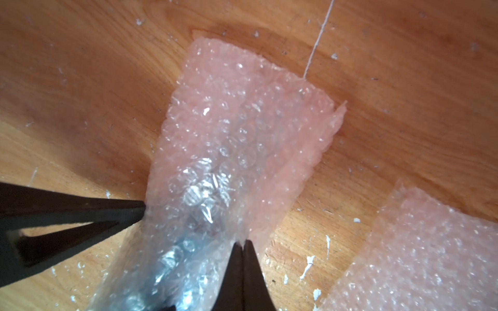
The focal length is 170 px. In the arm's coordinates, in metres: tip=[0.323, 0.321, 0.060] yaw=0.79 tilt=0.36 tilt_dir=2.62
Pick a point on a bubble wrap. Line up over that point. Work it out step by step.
Bubble wrap: pixel (426, 262)
Where the gripper would land: (249, 218)
Error right in the picture: about 0.131 m
Error up in the picture: about -0.030 m
Picture right, in the arm's axes = (cos(yaw), sin(yaw)) = (cos(0.79), sin(0.79)) = (0.704, 0.710)
Picture up, in the arm's axes = (-sin(yaw), cos(yaw)) = (-0.710, 0.704)
Move = error right * picture right + error up * picture up = 0.131 * (0.704, 0.710) + (-0.030) * (-0.710, 0.704) = (0.114, 0.072) m
Goal = tip + move = (0.323, 0.321) + (0.114, 0.072) = (0.437, 0.393) m
Distance to move = sqrt(0.114^2 + 0.072^2) = 0.135 m
Lined up to begin with (within 0.02 m)? 0.135 >= 0.02, so no
